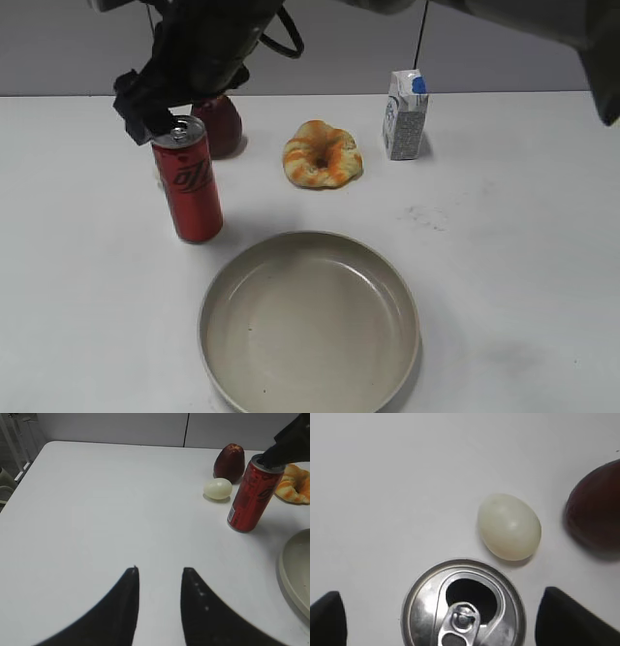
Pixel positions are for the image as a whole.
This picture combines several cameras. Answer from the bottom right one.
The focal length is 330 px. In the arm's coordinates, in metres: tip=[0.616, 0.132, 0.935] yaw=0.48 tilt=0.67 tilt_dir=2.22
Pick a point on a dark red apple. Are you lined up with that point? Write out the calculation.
Dark red apple: pixel (615, 502)
Going straight down, the gripper lands at: (462, 621)
Gap right in the picture ≈ 0.100 m
Gap up in the picture ≈ 0.072 m
Picture right, in the arm's axes = (cos(yaw), sin(yaw)) = (cos(0.48), sin(0.48)) = (0.887, 0.462)
Picture up, in the arm's axes = (-sin(yaw), cos(yaw)) = (-0.462, 0.887)
Move = gap right * picture right + gap up * picture up = 0.100 * (0.887, 0.462) + 0.072 * (-0.462, 0.887) = (0.055, 0.110) m
Goal = tip + move = (0.616, 0.132) + (0.055, 0.110) = (0.671, 0.242) m
Distance to move = sqrt(0.055^2 + 0.110^2) = 0.123 m
Lined up (within 0.02 m)? 0.123 >= 0.02, so no
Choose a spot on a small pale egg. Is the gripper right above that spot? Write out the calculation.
Small pale egg: pixel (509, 527)
Going straight down, the gripper lands at: (462, 621)
Gap right in the picture ≈ 0.035 m
Gap up in the picture ≈ 0.062 m
Picture right, in the arm's axes = (cos(yaw), sin(yaw)) = (cos(0.48), sin(0.48)) = (0.887, 0.462)
Picture up, in the arm's axes = (-sin(yaw), cos(yaw)) = (-0.462, 0.887)
Move = gap right * picture right + gap up * picture up = 0.035 * (0.887, 0.462) + 0.062 * (-0.462, 0.887) = (0.002, 0.071) m
Goal = tip + move = (0.616, 0.132) + (0.002, 0.071) = (0.618, 0.203) m
Distance to move = sqrt(0.002^2 + 0.071^2) = 0.071 m
Lined up (within 0.02 m)? 0.071 >= 0.02, so no
